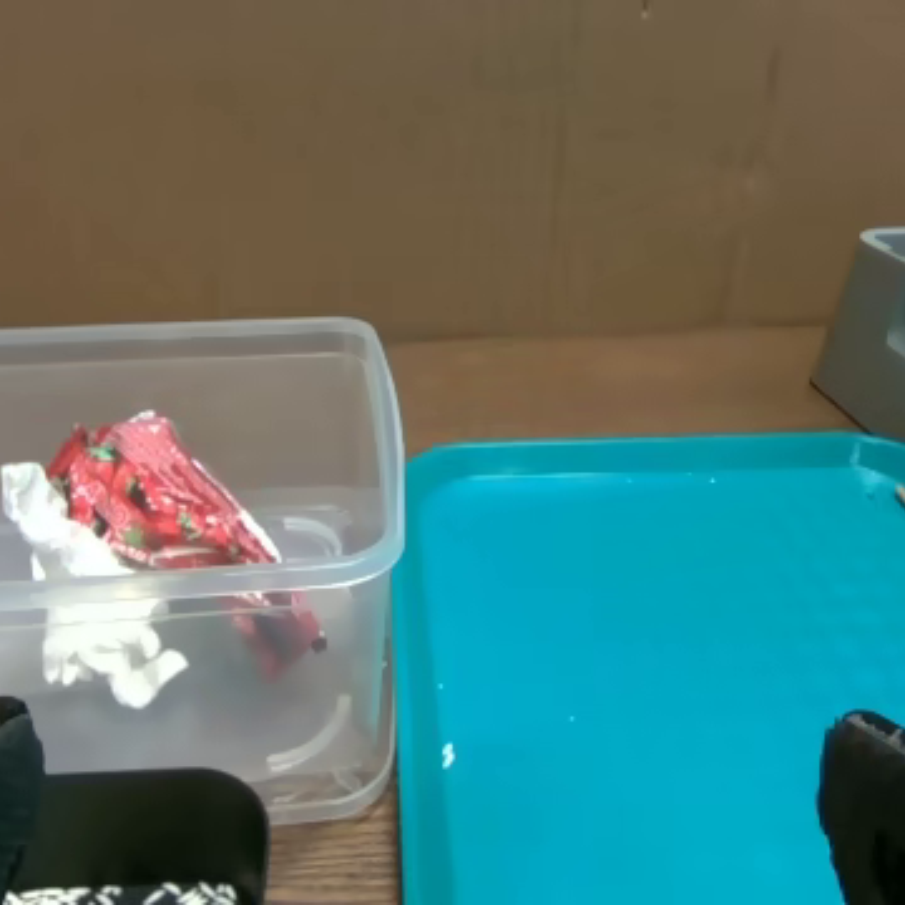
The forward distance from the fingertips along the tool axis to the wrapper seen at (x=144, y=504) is 20.0 cm.
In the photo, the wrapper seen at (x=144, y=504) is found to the left of the gripper.
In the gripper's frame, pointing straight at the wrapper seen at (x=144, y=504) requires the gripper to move down.
